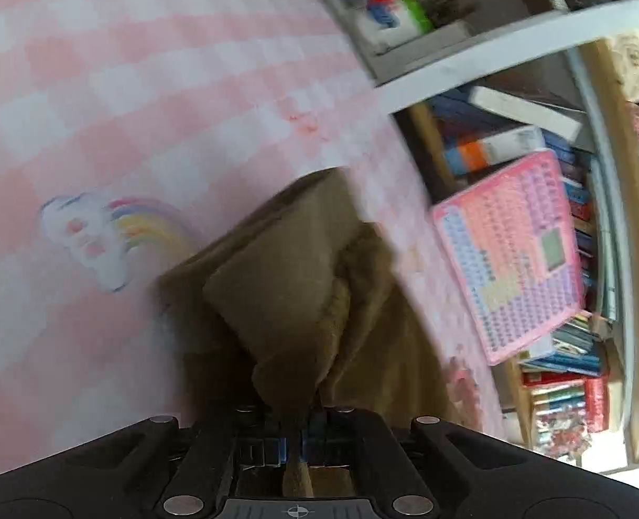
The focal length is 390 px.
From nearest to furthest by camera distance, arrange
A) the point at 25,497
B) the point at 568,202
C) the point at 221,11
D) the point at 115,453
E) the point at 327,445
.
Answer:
the point at 25,497
the point at 115,453
the point at 327,445
the point at 221,11
the point at 568,202

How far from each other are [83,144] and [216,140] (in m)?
0.08

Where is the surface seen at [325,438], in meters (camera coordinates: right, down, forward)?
(0.002, 0.048, 0.098)

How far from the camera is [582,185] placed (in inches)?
20.41

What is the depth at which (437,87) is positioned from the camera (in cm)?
45.8

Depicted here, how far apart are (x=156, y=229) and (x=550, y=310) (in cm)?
63.1

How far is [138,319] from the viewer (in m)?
0.13

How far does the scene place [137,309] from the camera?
0.435ft

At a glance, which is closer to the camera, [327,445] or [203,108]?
[327,445]

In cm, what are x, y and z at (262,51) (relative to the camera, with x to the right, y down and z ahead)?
(-4.1, -15.8, 26.5)

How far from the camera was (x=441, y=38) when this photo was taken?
476mm

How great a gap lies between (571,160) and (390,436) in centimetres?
60.6

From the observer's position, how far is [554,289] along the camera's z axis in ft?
1.84

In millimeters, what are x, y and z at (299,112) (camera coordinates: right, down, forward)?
(-14, -110, 280)

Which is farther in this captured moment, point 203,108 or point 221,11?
point 221,11

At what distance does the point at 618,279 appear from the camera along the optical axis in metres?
0.61

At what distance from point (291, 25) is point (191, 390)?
1.083 feet

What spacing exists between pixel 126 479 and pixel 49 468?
17 millimetres

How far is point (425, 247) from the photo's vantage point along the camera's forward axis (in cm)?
45.0

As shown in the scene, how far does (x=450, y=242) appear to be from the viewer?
1.674ft

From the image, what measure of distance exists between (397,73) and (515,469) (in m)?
0.54

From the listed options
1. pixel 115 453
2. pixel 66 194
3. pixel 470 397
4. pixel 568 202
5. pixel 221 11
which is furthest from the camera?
pixel 568 202
